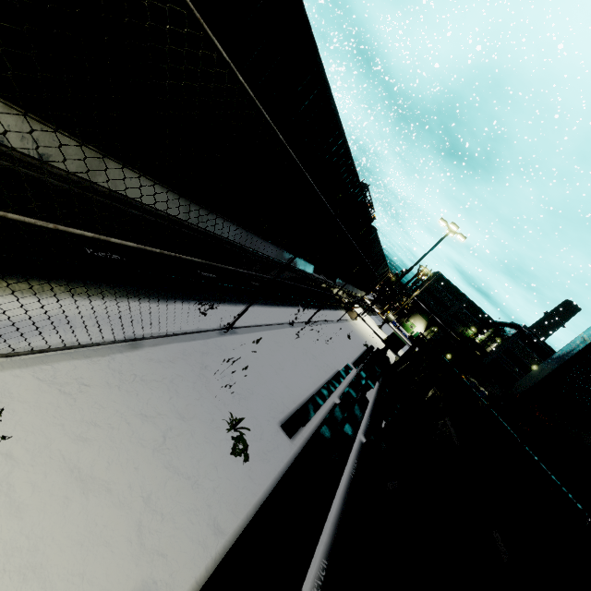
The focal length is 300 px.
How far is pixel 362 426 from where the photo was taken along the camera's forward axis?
7504mm

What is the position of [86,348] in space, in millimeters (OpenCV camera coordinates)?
(-2309, 586, 3262)

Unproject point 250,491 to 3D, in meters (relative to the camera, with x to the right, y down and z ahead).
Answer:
(-0.53, 2.31, 3.48)

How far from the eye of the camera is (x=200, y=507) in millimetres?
2918

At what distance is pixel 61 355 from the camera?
3.05m

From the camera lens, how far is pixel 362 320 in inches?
952

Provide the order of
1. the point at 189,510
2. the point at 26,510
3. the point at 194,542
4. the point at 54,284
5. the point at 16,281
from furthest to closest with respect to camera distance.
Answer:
1. the point at 54,284
2. the point at 16,281
3. the point at 189,510
4. the point at 194,542
5. the point at 26,510

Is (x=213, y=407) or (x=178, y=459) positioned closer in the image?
(x=178, y=459)

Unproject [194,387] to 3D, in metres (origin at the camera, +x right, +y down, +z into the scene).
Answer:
(-1.41, 1.28, 4.11)

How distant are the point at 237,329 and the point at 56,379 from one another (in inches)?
143

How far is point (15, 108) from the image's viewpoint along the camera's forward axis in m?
2.12

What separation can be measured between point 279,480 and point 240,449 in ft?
2.54

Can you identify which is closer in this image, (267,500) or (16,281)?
(16,281)

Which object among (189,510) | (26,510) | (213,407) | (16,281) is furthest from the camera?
(213,407)

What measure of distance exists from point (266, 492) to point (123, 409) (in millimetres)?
1987

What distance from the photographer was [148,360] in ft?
12.7

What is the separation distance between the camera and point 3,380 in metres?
2.50

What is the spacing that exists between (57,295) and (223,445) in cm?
261

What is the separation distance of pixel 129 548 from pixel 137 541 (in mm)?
70

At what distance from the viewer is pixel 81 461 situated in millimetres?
2475

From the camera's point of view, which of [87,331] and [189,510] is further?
[87,331]

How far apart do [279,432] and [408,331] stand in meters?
70.8

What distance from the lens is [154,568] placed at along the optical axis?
2.30 m
